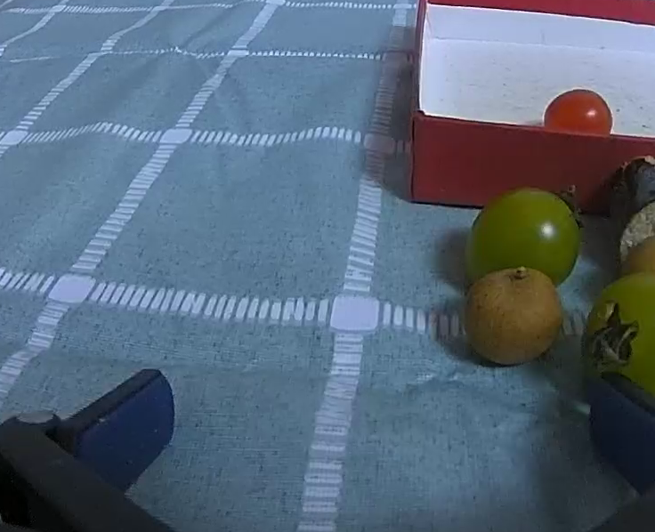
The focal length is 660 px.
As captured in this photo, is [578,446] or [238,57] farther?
[238,57]

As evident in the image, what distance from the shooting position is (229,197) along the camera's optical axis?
24.3cm

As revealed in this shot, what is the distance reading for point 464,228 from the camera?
0.22 m

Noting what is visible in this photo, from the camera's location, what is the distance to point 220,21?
1.354ft

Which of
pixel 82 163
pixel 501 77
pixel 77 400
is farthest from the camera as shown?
pixel 501 77

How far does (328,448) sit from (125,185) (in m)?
0.15

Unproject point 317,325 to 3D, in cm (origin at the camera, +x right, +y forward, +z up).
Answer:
(-0.3, 18.7, -1.7)

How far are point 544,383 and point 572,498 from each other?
0.04m

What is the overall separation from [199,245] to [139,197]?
4.2 cm

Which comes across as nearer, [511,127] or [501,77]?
[511,127]

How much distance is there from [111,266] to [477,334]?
0.392 ft

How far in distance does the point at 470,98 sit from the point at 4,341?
0.23 meters

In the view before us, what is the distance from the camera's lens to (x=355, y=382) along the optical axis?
0.555ft

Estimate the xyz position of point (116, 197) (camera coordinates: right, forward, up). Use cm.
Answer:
(-8.1, 24.5, 2.5)

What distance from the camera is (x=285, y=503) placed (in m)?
0.14

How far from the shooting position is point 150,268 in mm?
210

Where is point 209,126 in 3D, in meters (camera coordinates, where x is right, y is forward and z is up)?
(-0.054, 0.291, 0.062)

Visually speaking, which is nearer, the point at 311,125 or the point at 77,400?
the point at 77,400

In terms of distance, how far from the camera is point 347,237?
22.1 centimetres

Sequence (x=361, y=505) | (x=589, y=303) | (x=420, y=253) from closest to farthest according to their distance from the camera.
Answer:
(x=361, y=505)
(x=589, y=303)
(x=420, y=253)

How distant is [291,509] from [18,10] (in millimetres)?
492

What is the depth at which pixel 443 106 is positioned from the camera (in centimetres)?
29.8

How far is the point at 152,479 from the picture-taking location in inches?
5.70
